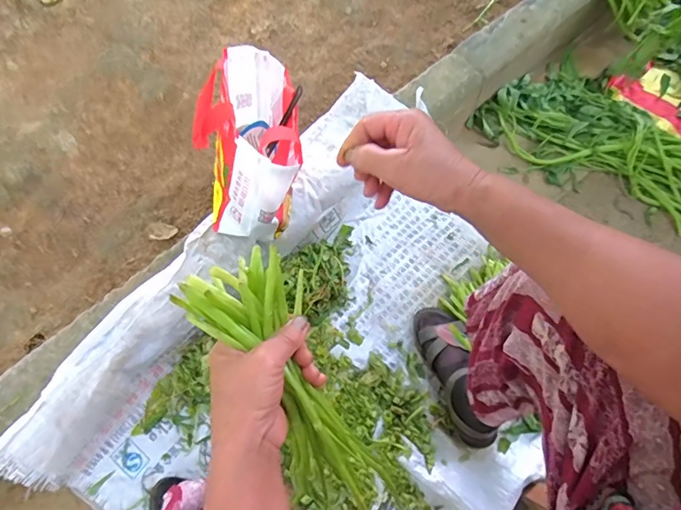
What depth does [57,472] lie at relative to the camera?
2.230ft

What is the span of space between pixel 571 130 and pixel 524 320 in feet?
2.339

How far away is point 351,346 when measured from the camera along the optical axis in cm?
82.2

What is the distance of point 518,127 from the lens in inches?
40.28

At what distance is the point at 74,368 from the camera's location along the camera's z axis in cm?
65.3

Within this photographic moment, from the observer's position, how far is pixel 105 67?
98.7 centimetres

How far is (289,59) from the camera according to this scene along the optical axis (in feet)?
3.337

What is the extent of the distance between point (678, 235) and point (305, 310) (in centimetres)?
76.3

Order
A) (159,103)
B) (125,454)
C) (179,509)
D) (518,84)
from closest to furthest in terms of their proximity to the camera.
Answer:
1. (179,509)
2. (125,454)
3. (159,103)
4. (518,84)

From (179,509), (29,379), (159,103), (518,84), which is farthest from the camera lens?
(518,84)

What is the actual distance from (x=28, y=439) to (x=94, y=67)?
73.8 centimetres

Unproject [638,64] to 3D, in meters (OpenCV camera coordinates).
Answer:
(0.653, -0.418, 1.029)

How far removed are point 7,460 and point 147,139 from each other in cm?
58.4

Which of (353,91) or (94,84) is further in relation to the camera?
(94,84)

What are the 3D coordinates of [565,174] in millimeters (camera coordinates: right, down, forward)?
(469, -167, 980)

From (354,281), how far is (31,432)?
0.543m

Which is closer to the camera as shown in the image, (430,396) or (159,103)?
(430,396)

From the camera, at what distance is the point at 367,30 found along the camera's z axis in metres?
1.054

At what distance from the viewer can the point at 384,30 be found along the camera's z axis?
1045mm

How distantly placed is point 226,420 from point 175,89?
0.843 m

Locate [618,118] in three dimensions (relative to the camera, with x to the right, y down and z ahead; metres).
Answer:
(0.585, -0.287, 0.990)

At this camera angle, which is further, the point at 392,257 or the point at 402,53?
the point at 402,53

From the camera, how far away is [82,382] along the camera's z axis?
0.669 meters
